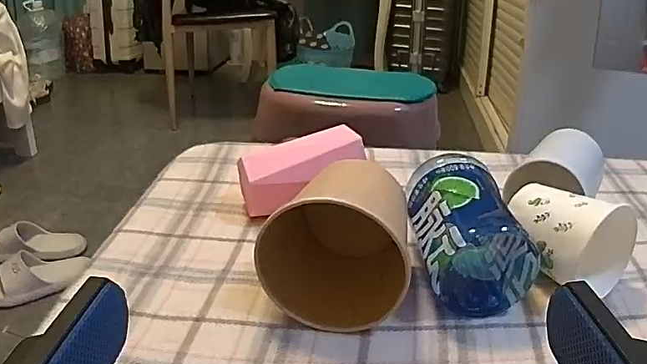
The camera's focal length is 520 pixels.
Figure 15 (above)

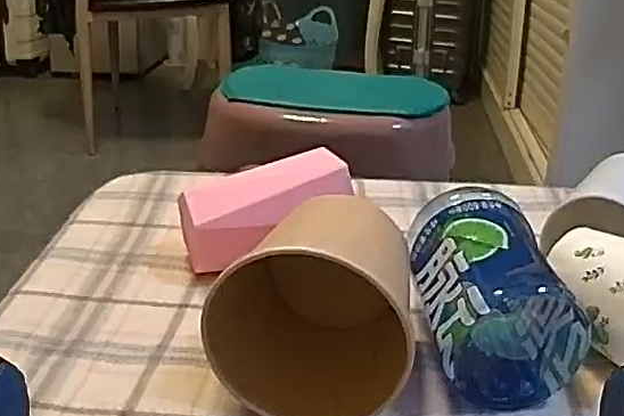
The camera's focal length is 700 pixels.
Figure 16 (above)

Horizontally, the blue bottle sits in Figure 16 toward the right.
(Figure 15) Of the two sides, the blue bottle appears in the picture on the right.
